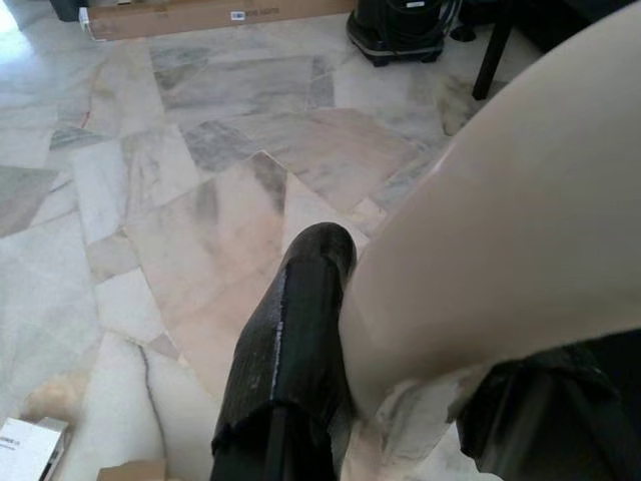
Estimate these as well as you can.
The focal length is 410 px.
- distance pixel [272, 140] and pixel [450, 308]
Answer in metres. A rough figure will do.
- approximately 1.08 meters
- Need the closer of pixel [296, 174] and pixel [450, 308] to the camera.
- pixel [450, 308]
- Give me the range from the camera to pixel [86, 201]. Answer in metres. A rough figure will do.
- approximately 0.99 meters
- Where along the depth axis is pixel [416, 159], counting from the camera (metres)? A rough figure will do.
- approximately 1.05 meters
- Which sits further from the lens, pixel [63, 292] or pixel [272, 140]?
- pixel [272, 140]
